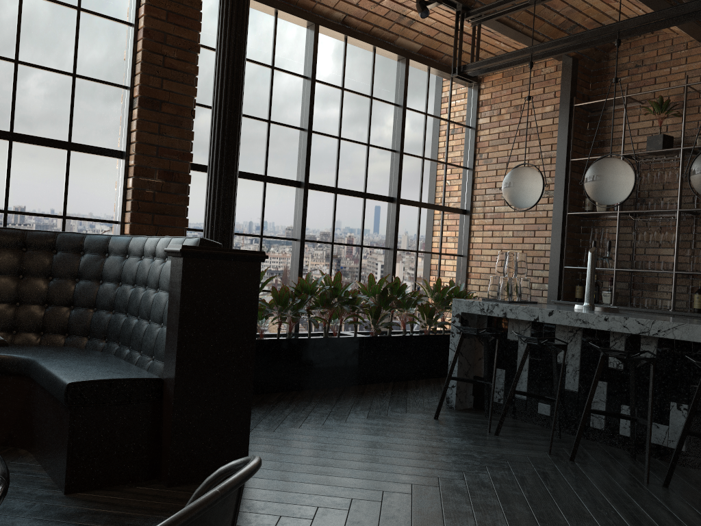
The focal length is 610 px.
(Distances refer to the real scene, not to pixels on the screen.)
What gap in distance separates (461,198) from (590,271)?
3.08m

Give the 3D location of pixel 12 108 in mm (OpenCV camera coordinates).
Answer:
(-2407, -1100, 4325)

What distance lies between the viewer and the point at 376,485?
3.10 metres

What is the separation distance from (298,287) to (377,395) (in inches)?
46.5

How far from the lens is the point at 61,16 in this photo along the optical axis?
4.52 m

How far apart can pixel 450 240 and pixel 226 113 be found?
3.98 meters

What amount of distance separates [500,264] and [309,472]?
8.46ft

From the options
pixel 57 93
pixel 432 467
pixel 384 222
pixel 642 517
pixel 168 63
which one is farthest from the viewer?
pixel 384 222

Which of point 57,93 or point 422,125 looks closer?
point 57,93

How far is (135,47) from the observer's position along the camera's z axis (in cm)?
479

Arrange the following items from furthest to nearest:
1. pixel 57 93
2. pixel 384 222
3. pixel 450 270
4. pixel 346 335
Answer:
1. pixel 450 270
2. pixel 384 222
3. pixel 346 335
4. pixel 57 93

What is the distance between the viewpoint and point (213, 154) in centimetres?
396

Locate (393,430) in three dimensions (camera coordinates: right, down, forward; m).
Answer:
(0.30, 1.15, 4.18)

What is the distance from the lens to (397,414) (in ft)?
15.3

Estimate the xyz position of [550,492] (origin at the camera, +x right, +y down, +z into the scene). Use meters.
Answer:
(1.04, 1.19, 3.16)

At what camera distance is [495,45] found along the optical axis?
6805 millimetres

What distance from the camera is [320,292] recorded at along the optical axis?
5479 mm

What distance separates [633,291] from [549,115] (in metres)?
2.08

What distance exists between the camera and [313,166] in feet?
19.7

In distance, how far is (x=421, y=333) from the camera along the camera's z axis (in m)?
6.66

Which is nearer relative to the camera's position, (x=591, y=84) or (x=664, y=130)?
(x=664, y=130)

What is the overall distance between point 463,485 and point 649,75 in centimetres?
497

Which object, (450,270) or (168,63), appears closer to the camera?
(168,63)
